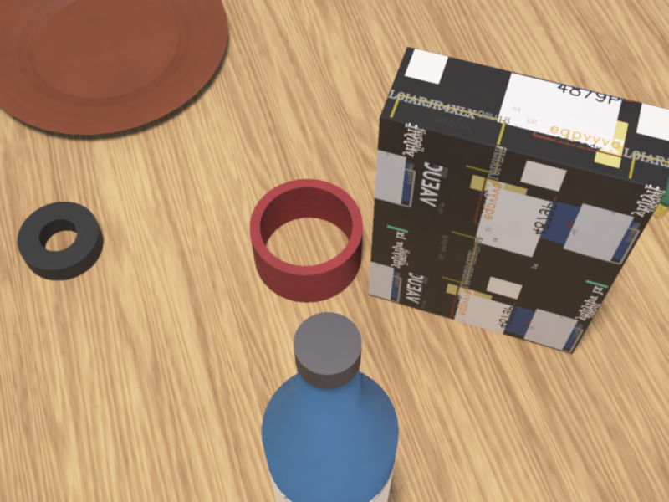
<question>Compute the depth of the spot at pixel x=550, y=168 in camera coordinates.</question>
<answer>516 mm</answer>
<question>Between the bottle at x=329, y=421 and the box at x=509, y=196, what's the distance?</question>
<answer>209 mm</answer>
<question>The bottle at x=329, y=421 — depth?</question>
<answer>421 mm</answer>
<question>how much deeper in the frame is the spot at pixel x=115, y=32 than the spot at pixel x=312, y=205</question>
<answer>127 mm</answer>
